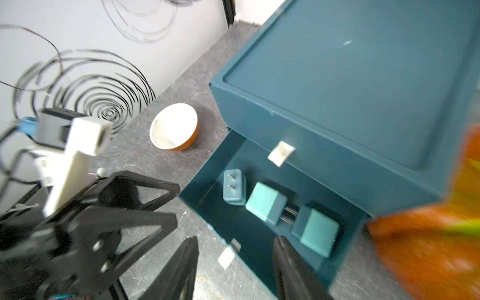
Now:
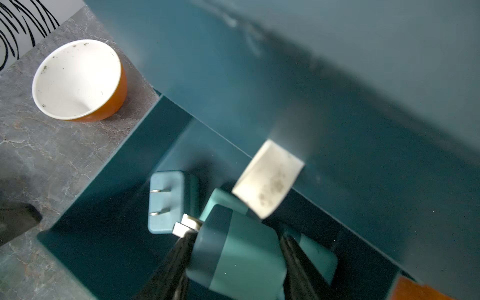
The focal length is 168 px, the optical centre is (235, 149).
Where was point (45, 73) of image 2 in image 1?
[156, 124]
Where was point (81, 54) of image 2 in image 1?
[174, 112]
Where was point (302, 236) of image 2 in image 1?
[313, 210]
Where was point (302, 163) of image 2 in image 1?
[294, 148]
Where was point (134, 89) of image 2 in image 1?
[201, 130]
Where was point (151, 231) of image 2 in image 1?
[224, 199]
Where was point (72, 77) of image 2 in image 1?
[167, 125]
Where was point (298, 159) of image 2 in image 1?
[292, 147]
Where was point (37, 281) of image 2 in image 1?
hidden
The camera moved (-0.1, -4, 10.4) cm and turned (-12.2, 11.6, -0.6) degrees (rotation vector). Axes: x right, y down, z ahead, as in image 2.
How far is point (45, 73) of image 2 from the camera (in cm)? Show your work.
In image 1: (156, 124)
Lens distortion: small, but non-square pixels can throw off triangulation
Depth ~ 23.5 cm
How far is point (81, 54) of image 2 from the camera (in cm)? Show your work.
In image 1: (174, 112)
Lens distortion: small, but non-square pixels can throw off triangulation
Depth ~ 25.0 cm
